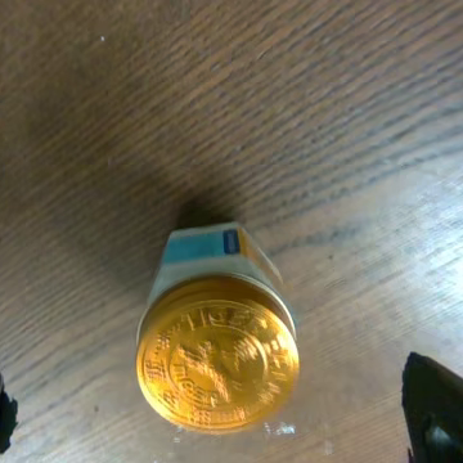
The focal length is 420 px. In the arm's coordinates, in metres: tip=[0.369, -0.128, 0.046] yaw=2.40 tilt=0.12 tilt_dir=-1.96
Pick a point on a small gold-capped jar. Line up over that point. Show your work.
Small gold-capped jar: at (217, 354)
Where the gripper would land: (186, 377)
Error right in the image ~ 0.007 m
Error up in the image ~ 0.006 m
Image right, in the arm's axes = (cos(yaw), sin(yaw)) = (cos(2.40), sin(2.40)) = (-0.737, 0.675)
Image up, in the arm's axes = (-sin(yaw), cos(yaw)) = (-0.675, -0.737)
Move = error right * image right + error up * image up = 0.007 * (-0.737, 0.675) + 0.006 * (-0.675, -0.737) = (-0.009, 0.000) m
New position = tip + move = (0.369, -0.128) + (-0.009, 0.000) = (0.360, -0.128) m
Distance to move = sqrt((-0.009)**2 + 0.000**2) = 0.009 m
Already lined up (within 0.02 m)? 0.009 < 0.02, so yes
